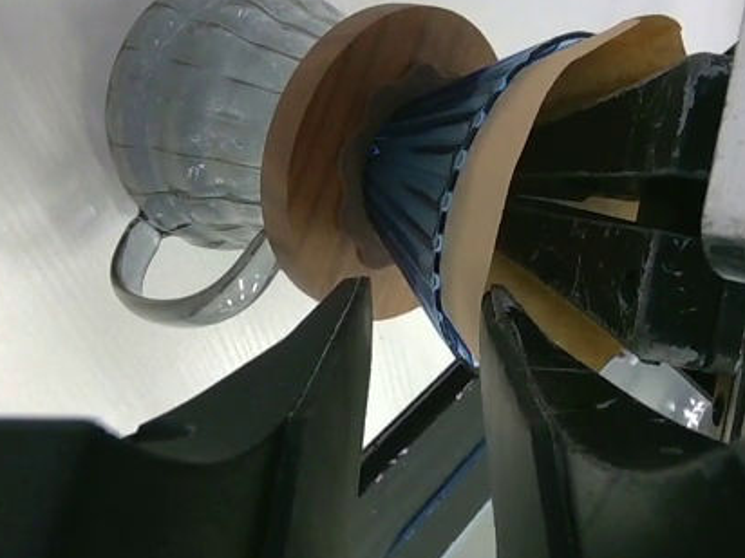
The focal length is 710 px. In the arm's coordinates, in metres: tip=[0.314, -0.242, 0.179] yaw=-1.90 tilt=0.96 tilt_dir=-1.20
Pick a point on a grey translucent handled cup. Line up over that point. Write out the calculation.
Grey translucent handled cup: pixel (205, 64)
Spot straight below the gripper: (277, 243)
Error right in the picture ~ 0.021 m (measured parallel to the ground, though from here the point appears left of the landing spot)
Error up in the picture ~ 0.040 m
Picture right, in the arm's axes = (cos(yaw), sin(yaw)) = (cos(-1.90), sin(-1.90)) = (-0.323, -0.946)
Picture up, in the arm's axes = (-sin(yaw), cos(yaw)) = (0.946, -0.323)
Move = error right * picture right + error up * picture up = 0.021 * (-0.323, -0.946) + 0.040 * (0.946, -0.323) = (0.031, -0.033) m
Goal = tip + move = (0.314, -0.242) + (0.031, -0.033) = (0.345, -0.275) m
Distance to move = sqrt(0.031**2 + (-0.033)**2) = 0.045 m
Already lined up (within 0.02 m)? 0.045 >= 0.02, so no
